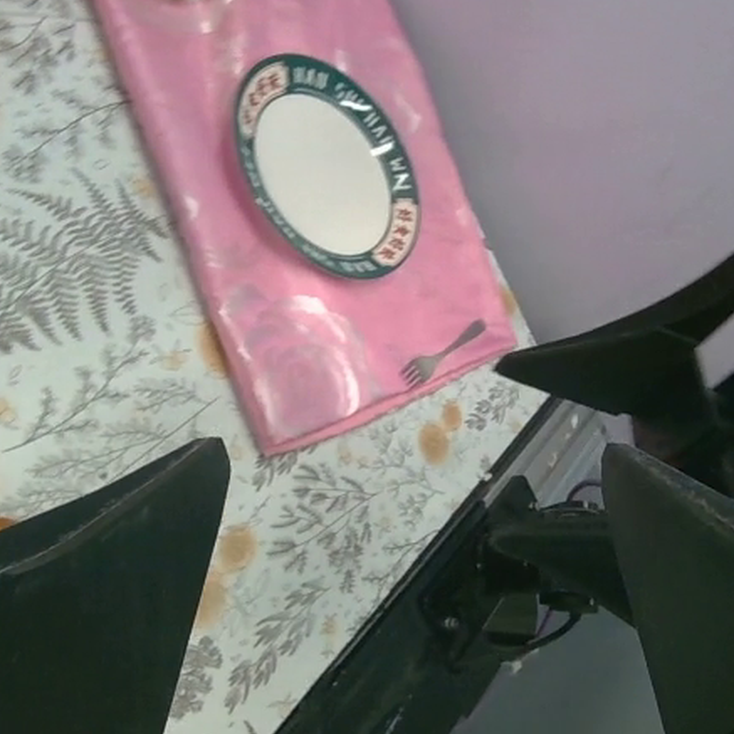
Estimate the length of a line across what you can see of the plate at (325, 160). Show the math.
True size ≈ 19.9 cm
Opposite edges: (271, 57), (380, 275)
Apparent size = √((380 - 271)² + (275 - 57)²) = 244 px
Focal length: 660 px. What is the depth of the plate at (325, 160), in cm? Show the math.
Distance = focal length · true size / apparent size = 660 · 19.9 / 244 = 53.8 cm
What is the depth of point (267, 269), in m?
0.50
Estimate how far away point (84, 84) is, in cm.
43.7
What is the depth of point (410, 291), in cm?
62.4
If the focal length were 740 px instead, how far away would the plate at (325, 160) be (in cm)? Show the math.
Distance = focal length · true size / apparent size = 740 · 19.9 / 244 = 60.4 cm
